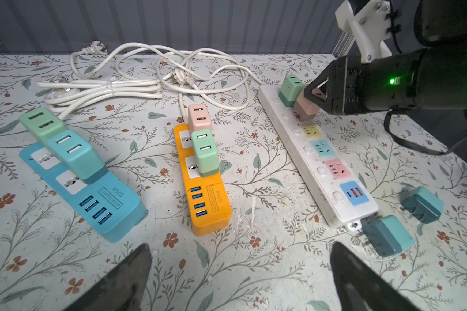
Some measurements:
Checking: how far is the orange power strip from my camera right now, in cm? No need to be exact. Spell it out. Twenty-three centimetres.
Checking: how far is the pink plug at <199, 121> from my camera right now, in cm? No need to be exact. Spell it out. Twenty-four centimetres.
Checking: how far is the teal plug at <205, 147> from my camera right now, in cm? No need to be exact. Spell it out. Twenty-two centimetres.
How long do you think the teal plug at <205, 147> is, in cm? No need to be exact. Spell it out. Six centimetres.
